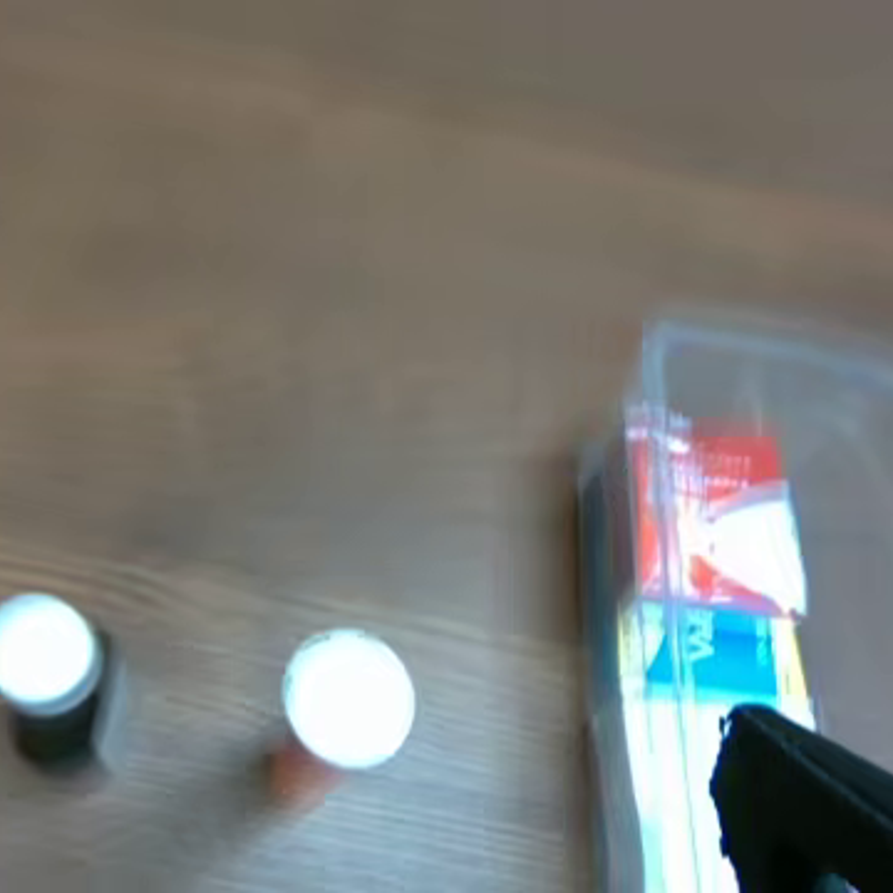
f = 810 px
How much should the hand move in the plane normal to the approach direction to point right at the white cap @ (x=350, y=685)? right by 7 mm, down by 81 mm
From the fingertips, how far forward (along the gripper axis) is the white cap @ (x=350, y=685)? about 96 mm
